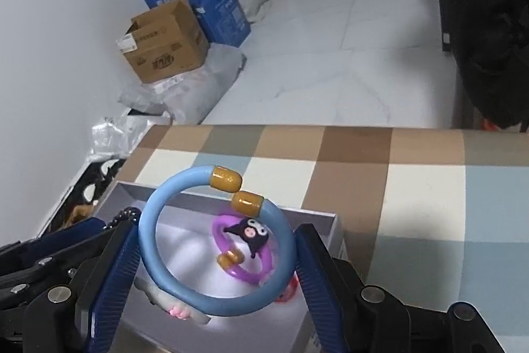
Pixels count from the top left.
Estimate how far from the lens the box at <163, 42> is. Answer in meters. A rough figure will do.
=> 1.09 meters
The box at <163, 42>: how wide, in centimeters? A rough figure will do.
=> 29 centimeters
